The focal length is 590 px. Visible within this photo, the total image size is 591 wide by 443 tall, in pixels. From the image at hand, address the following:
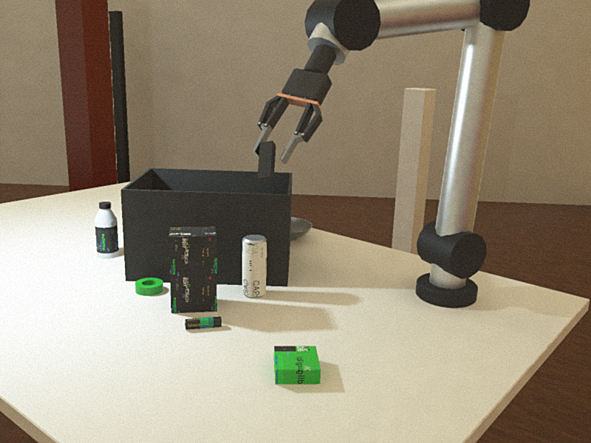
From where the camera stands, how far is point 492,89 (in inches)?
47.23

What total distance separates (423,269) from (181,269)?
0.647 m

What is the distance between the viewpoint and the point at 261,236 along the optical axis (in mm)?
1297

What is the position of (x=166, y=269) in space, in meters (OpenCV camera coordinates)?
(-0.300, 0.112, 1.366)

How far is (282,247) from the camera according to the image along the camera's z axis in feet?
4.422

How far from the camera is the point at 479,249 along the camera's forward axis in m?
1.277

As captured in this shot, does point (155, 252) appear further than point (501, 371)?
Yes

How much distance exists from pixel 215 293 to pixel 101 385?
329mm

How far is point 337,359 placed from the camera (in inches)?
41.41

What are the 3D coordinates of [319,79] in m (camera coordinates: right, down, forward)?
(0.044, -0.259, 1.073)

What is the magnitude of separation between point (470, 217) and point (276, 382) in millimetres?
573

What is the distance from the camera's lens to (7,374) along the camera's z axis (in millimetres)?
971

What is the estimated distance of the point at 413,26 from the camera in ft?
3.718

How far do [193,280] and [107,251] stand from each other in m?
0.415

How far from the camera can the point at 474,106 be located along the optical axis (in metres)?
1.201

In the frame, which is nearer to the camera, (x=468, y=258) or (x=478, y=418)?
(x=478, y=418)

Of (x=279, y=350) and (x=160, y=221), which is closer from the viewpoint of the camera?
(x=279, y=350)
